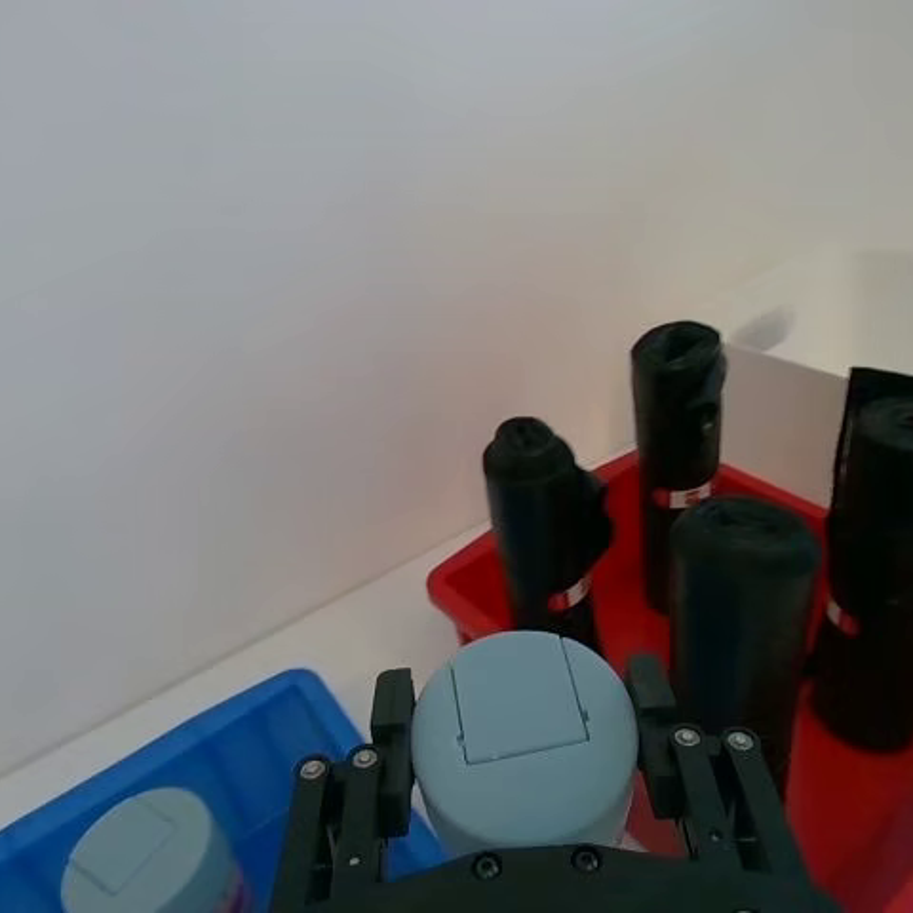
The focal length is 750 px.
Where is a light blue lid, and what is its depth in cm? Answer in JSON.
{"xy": [522, 738], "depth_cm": 16.5}
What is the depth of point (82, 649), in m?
0.386
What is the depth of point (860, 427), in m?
0.267
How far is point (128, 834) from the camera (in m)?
0.253
